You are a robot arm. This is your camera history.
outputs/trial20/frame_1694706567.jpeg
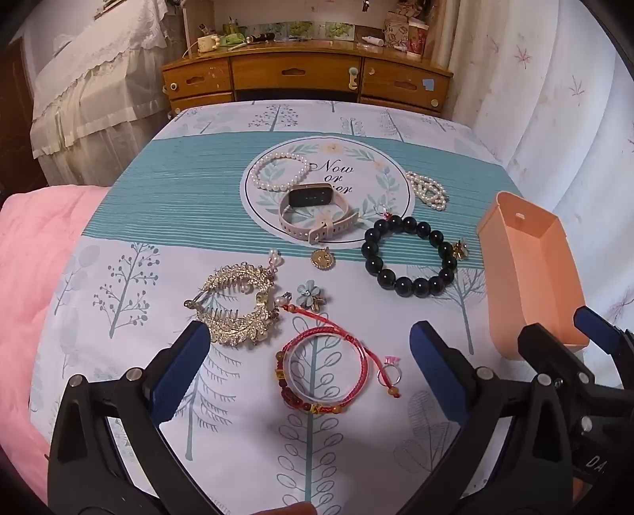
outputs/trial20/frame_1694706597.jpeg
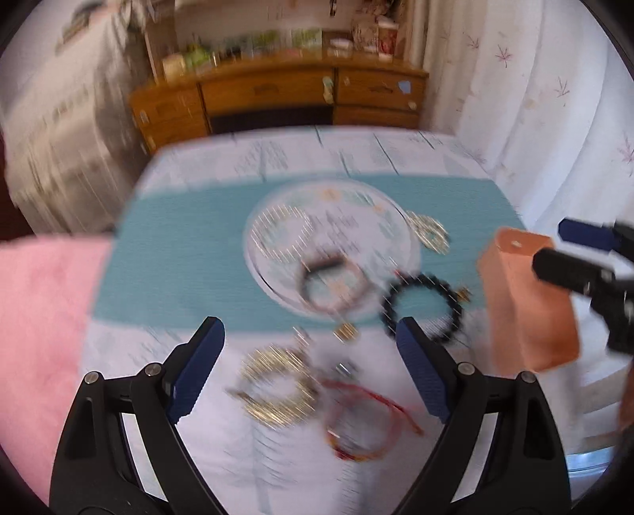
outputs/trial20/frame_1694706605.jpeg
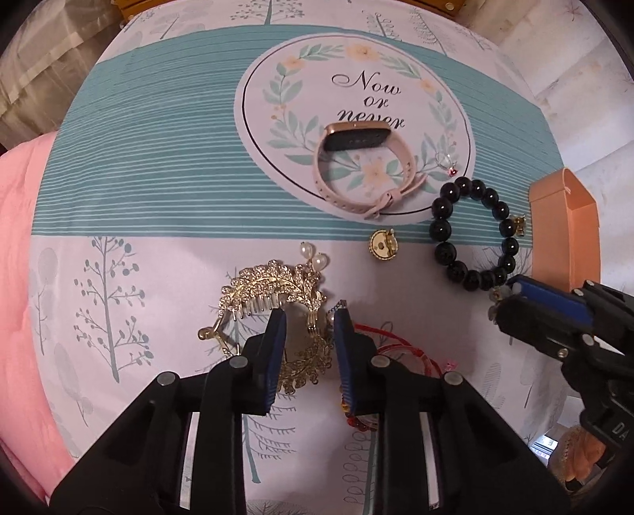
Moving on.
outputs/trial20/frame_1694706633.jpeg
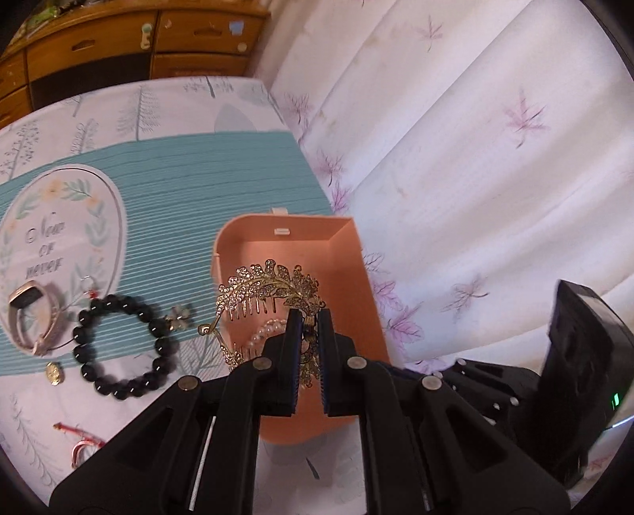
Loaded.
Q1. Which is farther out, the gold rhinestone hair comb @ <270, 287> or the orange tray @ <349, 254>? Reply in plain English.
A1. Farther: the orange tray

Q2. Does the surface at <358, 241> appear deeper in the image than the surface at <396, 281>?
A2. Nope

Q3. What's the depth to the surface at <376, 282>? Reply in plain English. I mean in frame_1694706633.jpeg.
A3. Maybe 0.474 m.

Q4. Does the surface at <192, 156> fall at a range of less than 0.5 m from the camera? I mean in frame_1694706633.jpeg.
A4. Yep

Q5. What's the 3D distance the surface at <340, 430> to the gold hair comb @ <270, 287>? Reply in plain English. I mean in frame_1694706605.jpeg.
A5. Around 0.106 m.

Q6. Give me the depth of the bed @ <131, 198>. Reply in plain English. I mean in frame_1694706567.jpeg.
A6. Roughly 0.260 m.

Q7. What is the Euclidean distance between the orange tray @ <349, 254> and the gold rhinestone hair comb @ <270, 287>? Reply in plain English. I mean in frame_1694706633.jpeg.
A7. It comes to 0.127 m.

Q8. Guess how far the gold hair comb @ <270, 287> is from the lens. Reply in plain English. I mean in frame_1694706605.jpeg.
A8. 0.134 m from the camera.

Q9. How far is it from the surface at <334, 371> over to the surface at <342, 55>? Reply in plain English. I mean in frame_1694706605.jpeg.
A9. About 0.252 m, straight-line.

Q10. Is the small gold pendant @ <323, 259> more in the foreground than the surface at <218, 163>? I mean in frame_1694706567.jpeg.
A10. Yep

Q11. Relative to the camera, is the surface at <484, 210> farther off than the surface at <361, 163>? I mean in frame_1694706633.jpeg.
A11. Nope

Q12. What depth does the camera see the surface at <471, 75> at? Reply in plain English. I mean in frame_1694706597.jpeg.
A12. 0.431 m.

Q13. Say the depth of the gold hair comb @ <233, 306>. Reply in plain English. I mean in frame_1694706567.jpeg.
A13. 0.182 m from the camera.

